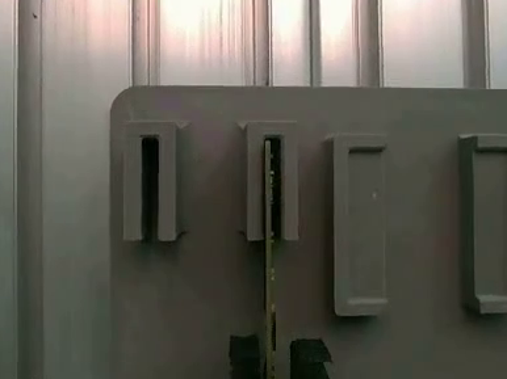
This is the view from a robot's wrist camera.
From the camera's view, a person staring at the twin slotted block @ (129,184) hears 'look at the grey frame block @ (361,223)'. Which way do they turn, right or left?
right
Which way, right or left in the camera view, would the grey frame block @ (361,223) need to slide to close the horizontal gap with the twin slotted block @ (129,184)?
left
